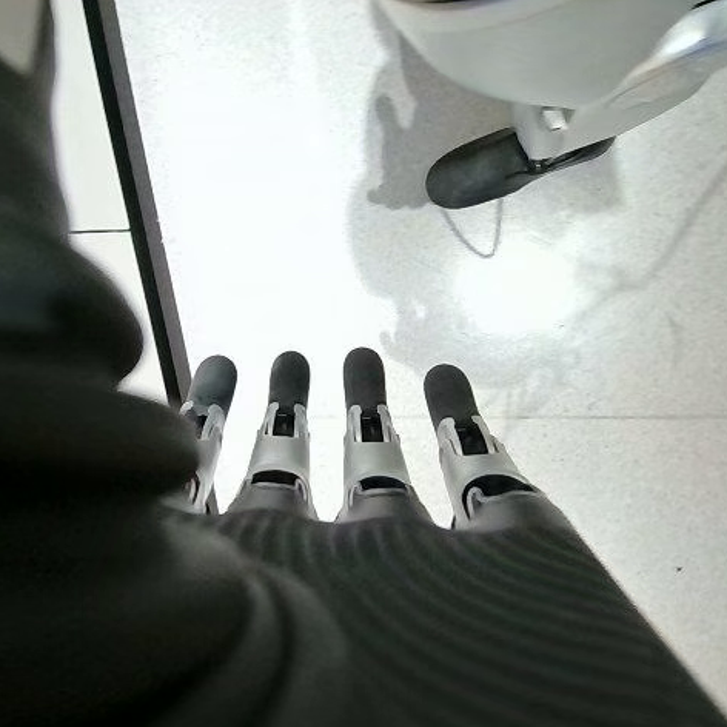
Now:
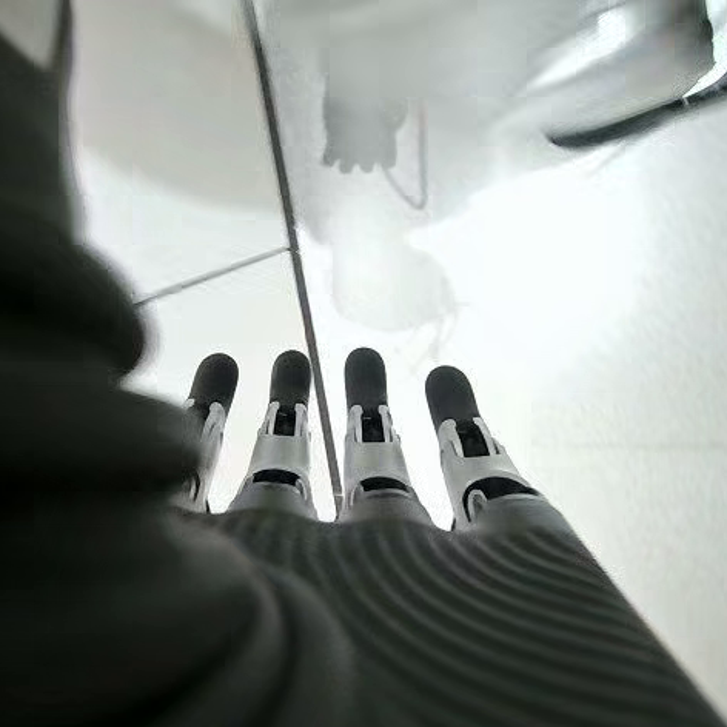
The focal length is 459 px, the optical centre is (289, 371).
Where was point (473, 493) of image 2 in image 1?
on the gripper
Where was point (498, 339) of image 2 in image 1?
[318, 316]
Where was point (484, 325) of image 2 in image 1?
[307, 303]
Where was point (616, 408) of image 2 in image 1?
[416, 381]
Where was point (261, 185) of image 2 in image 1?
[103, 168]
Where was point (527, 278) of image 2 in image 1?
[337, 262]
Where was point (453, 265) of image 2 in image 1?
[279, 249]
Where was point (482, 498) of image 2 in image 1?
on the gripper
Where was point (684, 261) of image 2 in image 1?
[456, 249]
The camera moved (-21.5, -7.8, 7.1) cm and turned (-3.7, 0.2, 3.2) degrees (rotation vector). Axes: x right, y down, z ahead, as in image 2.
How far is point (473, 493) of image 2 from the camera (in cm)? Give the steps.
Same point in image 1: it moves with the camera, so can't triangulate
Depth ≈ 8.9 cm
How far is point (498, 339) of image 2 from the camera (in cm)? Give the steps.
Same point in image 1: (318, 316)
Lens distortion: small
With the camera's turn undone = (318, 316) rotated by (3.7, -0.2, -3.2) degrees = (313, 284)
Disparity in x = 313 - 498 = -185 px
Pixels from centre = 313 - 289 = 24 px
Depth = (focal length * move right - pixels from centre * move ahead) / disparity = (459 * (-21.5) - 24 * 7.1) / (-185) = (-9868.5 - 170.4) / (-185) = -10038.9 / (-185) = 54.3 cm
